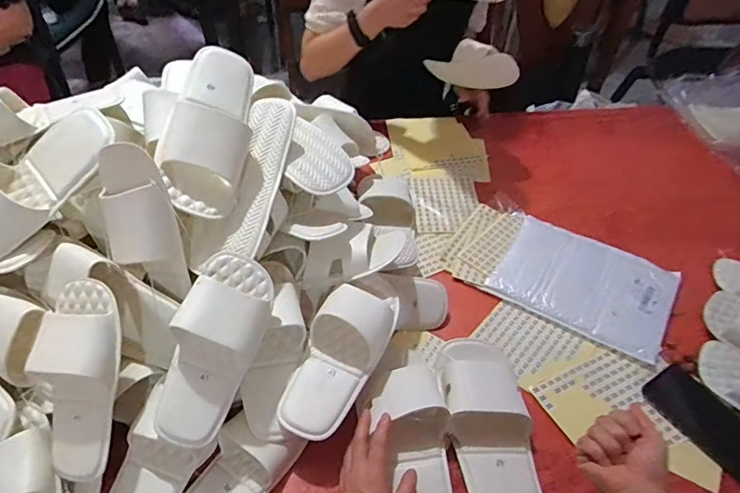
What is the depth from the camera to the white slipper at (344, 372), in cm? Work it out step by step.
Edges: (368, 291), (303, 438)
Real size parallel to the image plane ≈ 21.5 cm
Apparent size = √((368 - 303)² + (438 - 291)²) = 161 px
Focal length ≈ 460 px
Distance = focal length × real size / apparent size = 460 × 21.5 / 161 = 61.4 cm
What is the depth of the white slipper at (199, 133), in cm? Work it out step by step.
Edges: (228, 50), (185, 212)
Real size parallel to the image plane ≈ 22.4 cm
Apparent size = √((228 - 185)² + (212 - 50)²) = 168 px
Distance = focal length × real size / apparent size = 460 × 22.4 / 168 = 61.3 cm
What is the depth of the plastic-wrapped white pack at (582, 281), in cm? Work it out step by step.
Edges: (507, 253), (669, 321)
Real size parallel to the image plane ≈ 30.1 cm
Apparent size = √((669 - 507)² + (321 - 253)²) = 176 px
Distance = focal length × real size / apparent size = 460 × 30.1 / 176 = 78.7 cm
